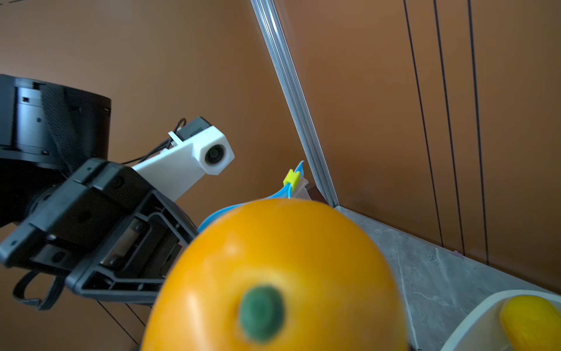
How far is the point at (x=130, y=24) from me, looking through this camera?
Maybe 43.5 cm.

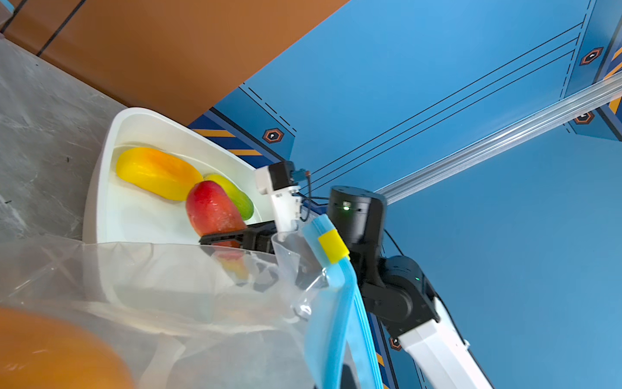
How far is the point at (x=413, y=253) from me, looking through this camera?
Maybe 86.7 cm.

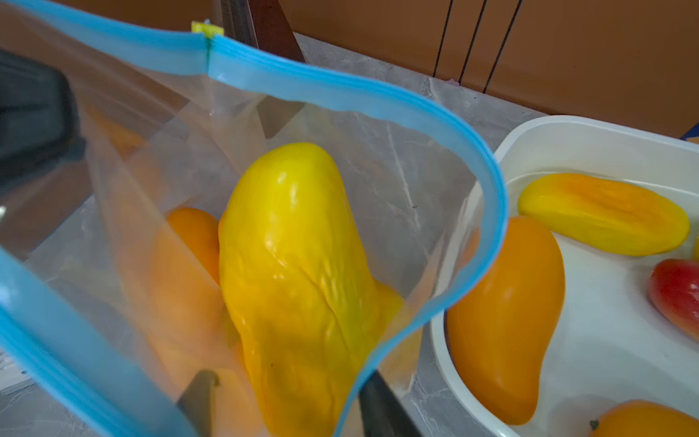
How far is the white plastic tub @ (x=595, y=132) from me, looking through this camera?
Maybe 35.5 cm.

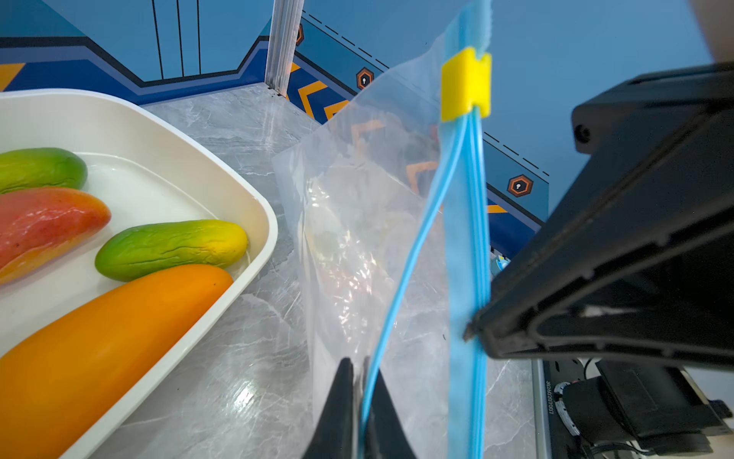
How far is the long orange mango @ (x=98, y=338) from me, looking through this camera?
Maybe 17.0 cm.

